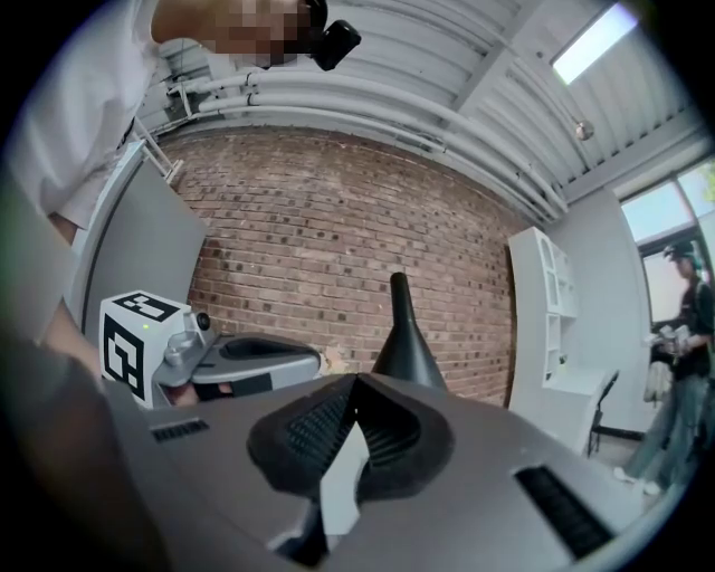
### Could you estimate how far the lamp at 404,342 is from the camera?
Approx. 11.4 inches.

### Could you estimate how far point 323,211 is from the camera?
Approx. 35.3 inches.

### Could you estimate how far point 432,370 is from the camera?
Approx. 10.4 inches.

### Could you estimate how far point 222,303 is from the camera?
Approx. 27.2 inches.

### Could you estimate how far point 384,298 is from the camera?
Approx. 34.7 inches.

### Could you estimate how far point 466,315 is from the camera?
Approx. 39.2 inches.

